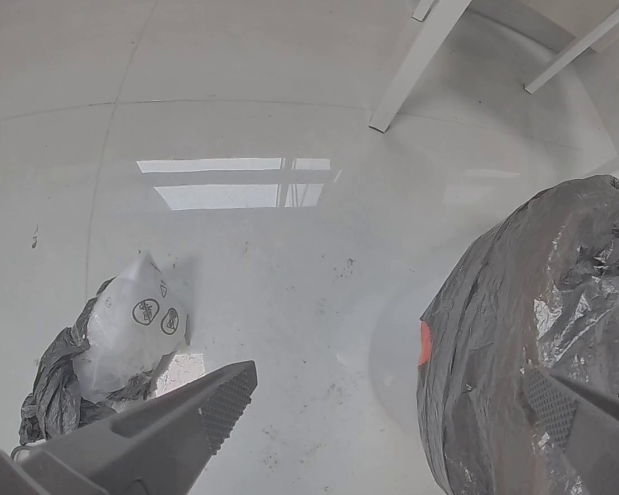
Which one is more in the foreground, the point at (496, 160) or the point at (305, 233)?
point at (305, 233)

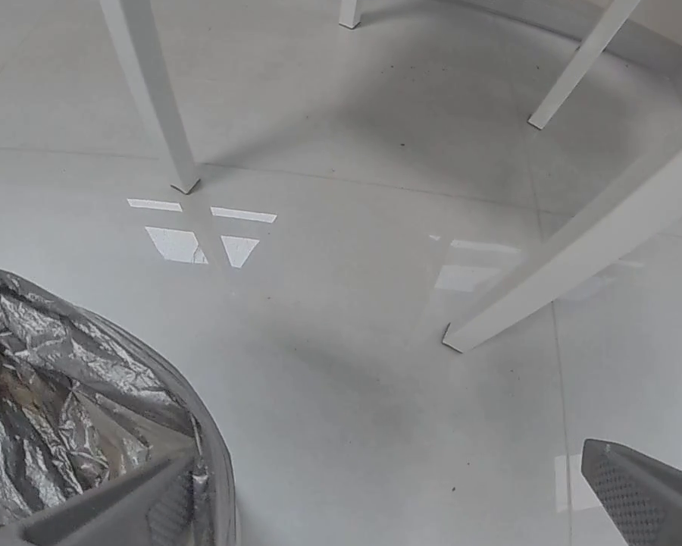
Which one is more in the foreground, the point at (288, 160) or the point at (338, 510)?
point at (338, 510)

